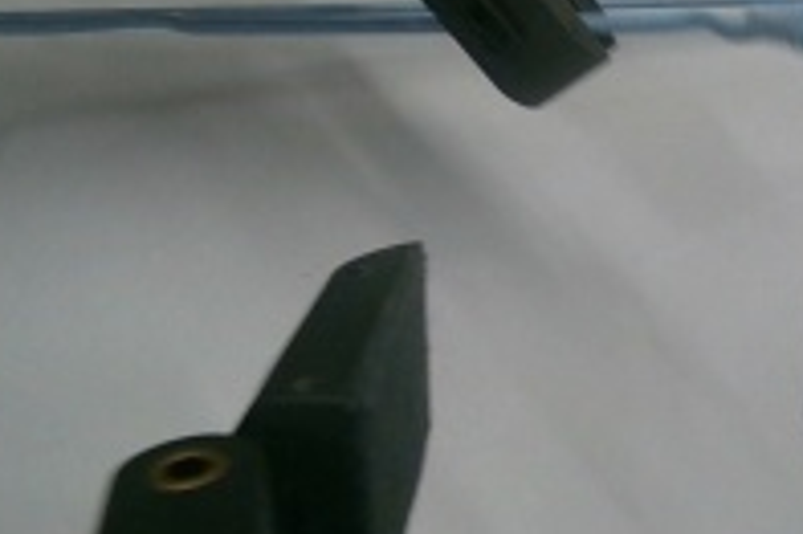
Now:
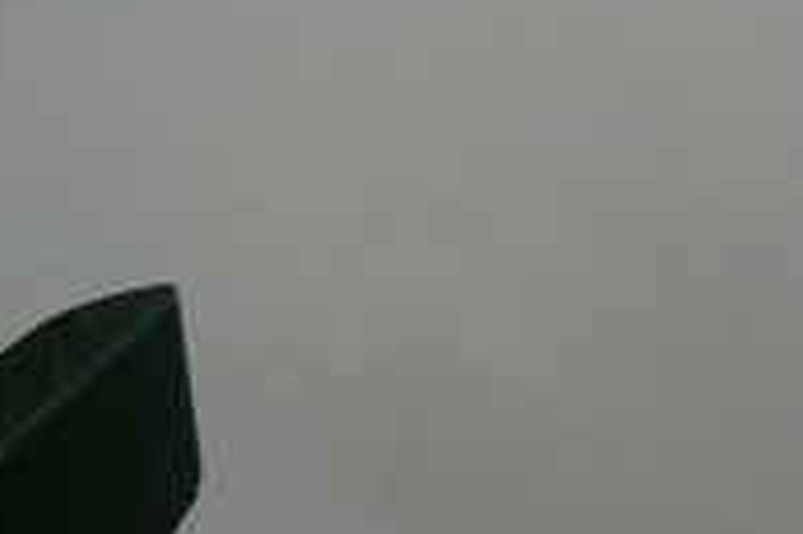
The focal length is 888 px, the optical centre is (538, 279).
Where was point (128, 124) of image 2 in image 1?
[104, 275]
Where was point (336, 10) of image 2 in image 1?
[382, 194]
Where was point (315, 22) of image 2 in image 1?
[353, 204]
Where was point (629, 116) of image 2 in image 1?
[655, 499]
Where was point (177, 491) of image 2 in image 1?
on the gripper
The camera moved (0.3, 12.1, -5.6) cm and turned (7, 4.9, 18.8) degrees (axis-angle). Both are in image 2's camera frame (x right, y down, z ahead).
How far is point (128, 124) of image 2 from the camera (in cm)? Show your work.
In image 1: (104, 275)
Lens distortion: small
Without the rotation = (104, 275) rotated by (-7, -4.9, -18.8) degrees = (40, 547)
Shift in y = 547 - 124 = 423 px
Pixels from centre = 547 - 279 = 268 px
Depth = (focal length · move down - pixels from centre · move ahead) / shift = (888 · 12.1 - 268 · (-5.6)) / 423 = (10744.8 - (-1500.8)) / 423 = 12245.6 / 423 = 28.9 cm
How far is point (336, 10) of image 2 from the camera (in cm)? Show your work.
In image 1: (382, 194)
Lens distortion: small
Without the rotation = (382, 194) rotated by (-7, -4.9, -18.8) degrees = (302, 369)
Shift in y = 369 - 10 = 359 px
Pixels from centre = 369 - 279 = 90 px
Depth = (focal length · move down - pixels from centre · move ahead) / shift = (888 · 12.1 - 90 · (-5.6)) / 359 = (10744.8 - (-504)) / 359 = 11248.8 / 359 = 31.3 cm
